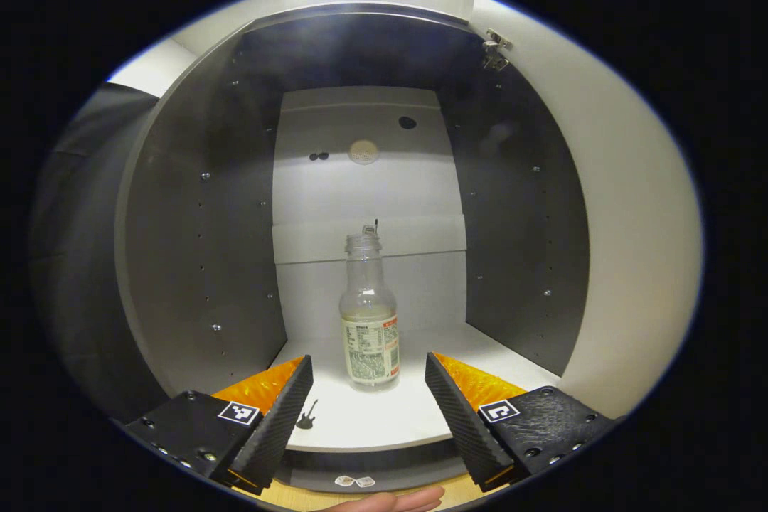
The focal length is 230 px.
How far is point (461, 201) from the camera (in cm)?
17.8
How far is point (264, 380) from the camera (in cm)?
8.9
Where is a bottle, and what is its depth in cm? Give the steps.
Pixel: (367, 306)
Opposite edges: (338, 307), (395, 300)
Span in the image = sqrt((395 - 338)^2 + (307 - 300)^2) = 57 px
True span: about 2.6 cm
Distance = focal length * true span / span in the image = 230 * 2.6 / 57 = 10.5 cm
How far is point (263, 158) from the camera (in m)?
0.137
